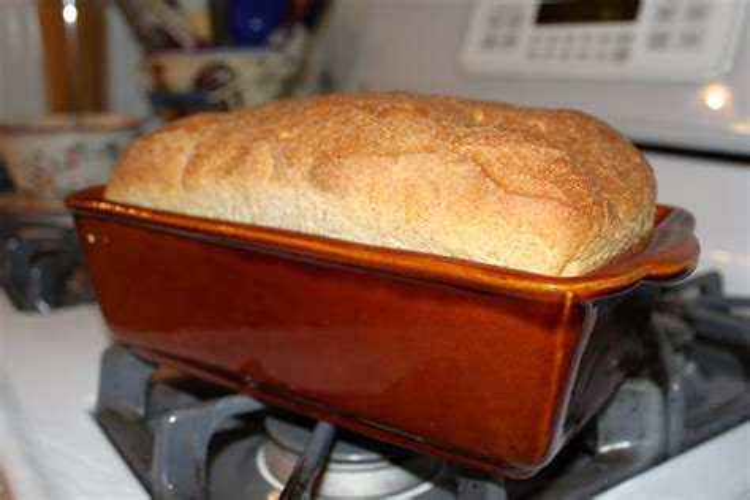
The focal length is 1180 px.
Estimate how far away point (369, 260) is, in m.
0.47
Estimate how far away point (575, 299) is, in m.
0.43
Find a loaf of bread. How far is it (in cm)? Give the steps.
Location: (409, 179)
Endpoints: (124, 155), (651, 193)
Size in the image = √((651 − 124)² + (193 − 155)²) = 528 px
Physical size ≈ 22.7 cm
Distance from the camera = focal length × physical size ÷ size in the image = 1180 × 22.7 ÷ 528 = 50.7 cm
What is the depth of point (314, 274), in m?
0.50
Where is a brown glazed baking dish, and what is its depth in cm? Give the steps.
Location: (382, 326)
Endpoints: (97, 284), (633, 359)
Size in the image = √((633 − 97)² + (359 − 284)²) = 541 px
Physical size ≈ 22.8 cm
Distance from the camera = focal length × physical size ÷ size in the image = 1180 × 22.8 ÷ 541 = 49.7 cm
